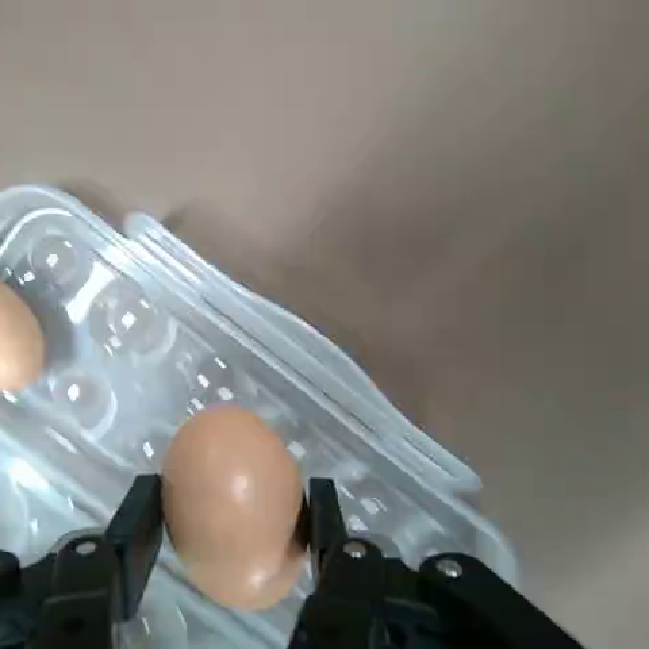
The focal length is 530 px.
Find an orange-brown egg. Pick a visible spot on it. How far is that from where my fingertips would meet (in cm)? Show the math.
Where the fingertips would meet: pixel (236, 502), depth ≈ 15.6 cm
Orange-brown egg: pixel (231, 505), depth ≈ 13.1 cm
Forward = object depth − fingertip depth = 13.1 − 15.6 = -2.5 cm
Right of the fingertips ≈ 0.0 cm
Down from the fingertips ≈ -0.7 cm
Straight-line distance = √(forward² + right² + down²) = √((-2.5)² + 0.0² + (-0.7)²) = 2.6 cm
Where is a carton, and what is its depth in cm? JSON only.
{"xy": [102, 326], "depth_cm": 25.4}
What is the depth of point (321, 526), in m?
0.119
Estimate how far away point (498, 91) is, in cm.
24.4
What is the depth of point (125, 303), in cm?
25.2
